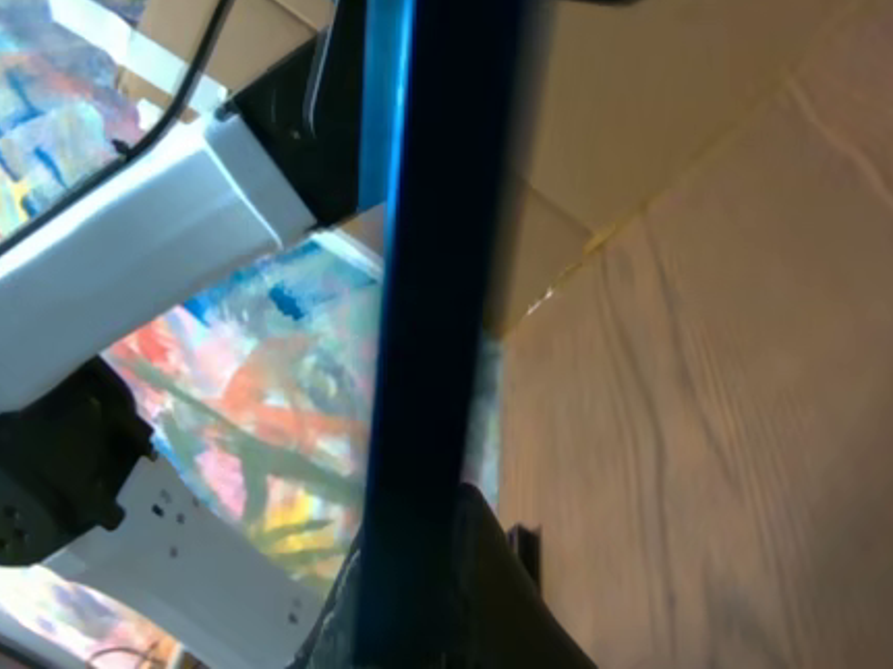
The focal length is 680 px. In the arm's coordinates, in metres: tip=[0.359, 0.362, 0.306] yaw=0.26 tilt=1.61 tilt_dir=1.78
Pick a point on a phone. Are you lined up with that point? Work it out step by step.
Phone: at (427, 235)
Going straight down, the gripper lands: below the image
Offset right in the image ≈ 0.043 m
Offset up in the image ≈ -0.027 m, ignoring height (the point only appears above the landing spot because of the viewpoint)
Image right, in the arm's axes = (cos(yaw), sin(yaw)) = (cos(0.26), sin(0.26)) = (0.966, 0.257)
Image up, in the arm's axes = (-sin(yaw), cos(yaw)) = (-0.257, 0.966)
Move = offset right × image right + offset up × image up = 0.043 × (0.966, 0.257) + (-0.027) × (-0.257, 0.966) = (0.048, -0.015) m
New position = tip + move = (0.359, 0.362) + (0.048, -0.015) = (0.407, 0.347) m
Distance to move = √(0.048² + (-0.015)²) = 0.050 m
Lined up (within 0.02 m)? 0.050 ≥ 0.02, so no
